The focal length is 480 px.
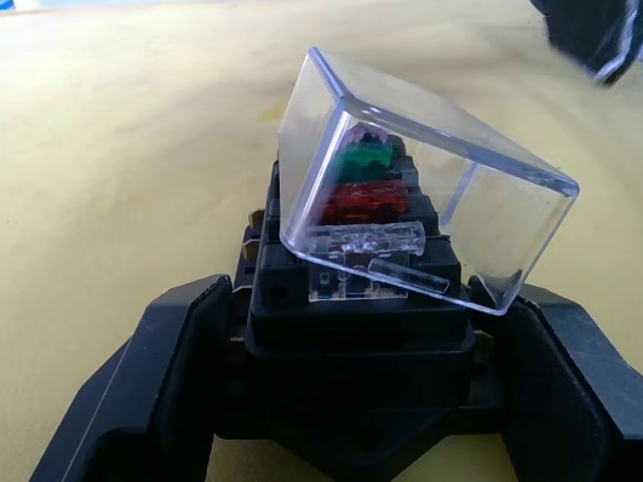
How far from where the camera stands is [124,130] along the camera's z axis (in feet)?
0.694

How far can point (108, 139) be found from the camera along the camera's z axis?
0.205 meters

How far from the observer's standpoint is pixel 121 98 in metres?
0.244

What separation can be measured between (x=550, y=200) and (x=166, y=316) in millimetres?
63

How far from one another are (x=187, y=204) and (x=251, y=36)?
204 millimetres

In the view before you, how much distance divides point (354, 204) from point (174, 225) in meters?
0.086

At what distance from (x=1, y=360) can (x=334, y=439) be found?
8.5cm

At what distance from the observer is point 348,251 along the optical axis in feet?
0.247

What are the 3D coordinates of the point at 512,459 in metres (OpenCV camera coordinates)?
(0.031, 0.036, 0.079)

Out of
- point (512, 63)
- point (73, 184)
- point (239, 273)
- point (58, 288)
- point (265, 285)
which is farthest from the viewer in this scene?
point (512, 63)

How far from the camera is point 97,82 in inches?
10.38

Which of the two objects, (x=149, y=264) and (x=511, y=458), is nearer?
(x=511, y=458)

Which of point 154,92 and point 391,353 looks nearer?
point 391,353

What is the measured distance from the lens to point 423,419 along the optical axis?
7.8 centimetres

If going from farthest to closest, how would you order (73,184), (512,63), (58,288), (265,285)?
(512,63) → (73,184) → (58,288) → (265,285)

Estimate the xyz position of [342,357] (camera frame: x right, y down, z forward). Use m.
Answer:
(0.003, 0.018, 0.074)

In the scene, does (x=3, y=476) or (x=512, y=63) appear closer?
(x=3, y=476)

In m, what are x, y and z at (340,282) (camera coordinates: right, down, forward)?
(0.003, 0.007, 0.077)

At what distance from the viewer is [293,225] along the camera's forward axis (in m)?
0.074

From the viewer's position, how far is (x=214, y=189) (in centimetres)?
16.8

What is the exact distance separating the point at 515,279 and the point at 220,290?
51 millimetres

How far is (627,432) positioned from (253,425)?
2.09 inches

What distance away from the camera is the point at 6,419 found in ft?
0.316
